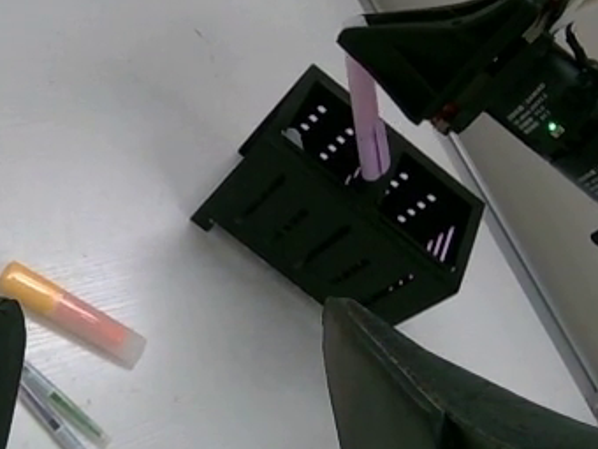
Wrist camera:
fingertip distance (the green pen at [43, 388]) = 350 millimetres.
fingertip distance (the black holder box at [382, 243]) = 388 millimetres.
